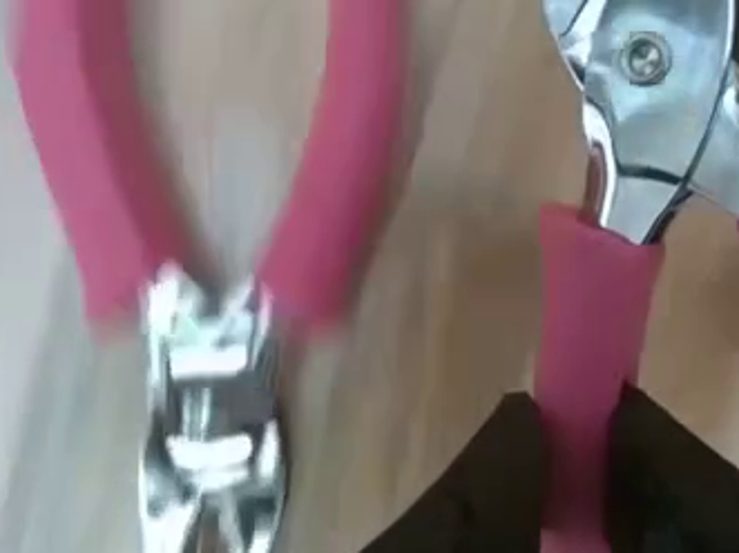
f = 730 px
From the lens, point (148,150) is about 0.143 metres away.
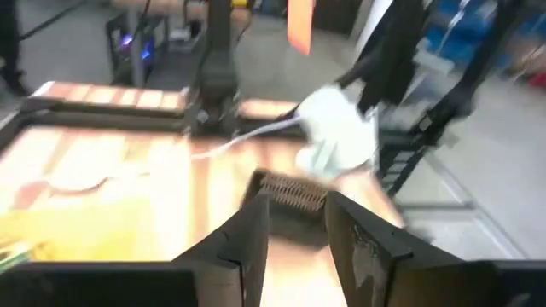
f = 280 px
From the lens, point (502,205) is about 2.106 metres away.
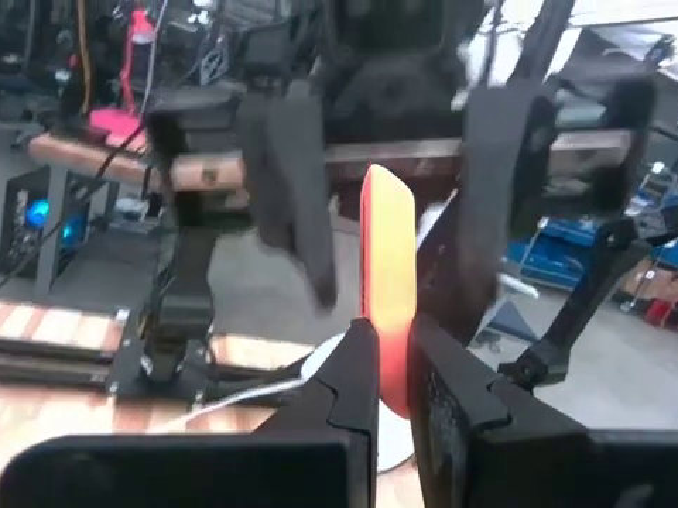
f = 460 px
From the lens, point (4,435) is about 0.504 metres away.
